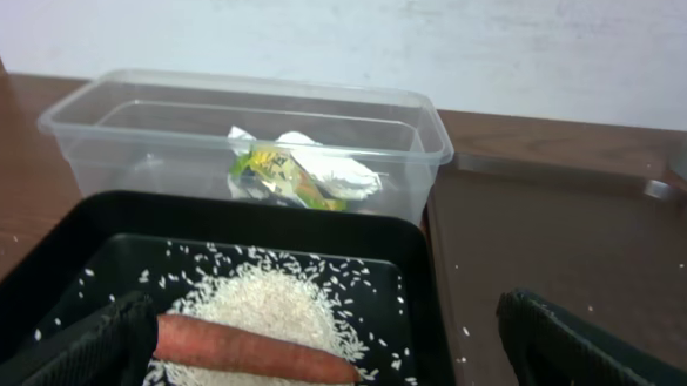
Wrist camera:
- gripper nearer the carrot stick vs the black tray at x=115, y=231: The carrot stick
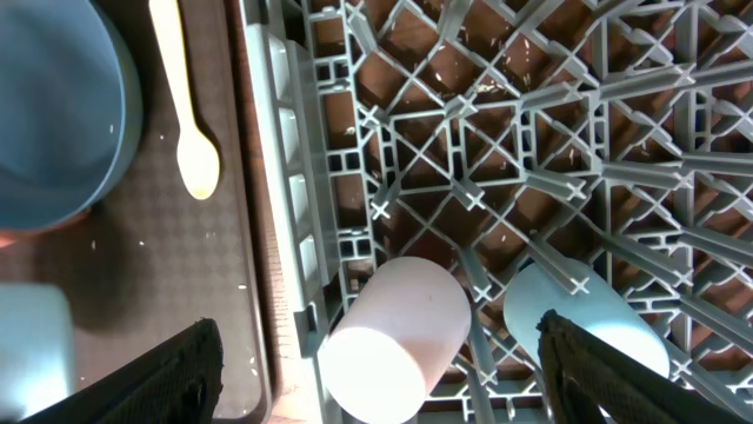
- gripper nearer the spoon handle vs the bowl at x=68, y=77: The spoon handle
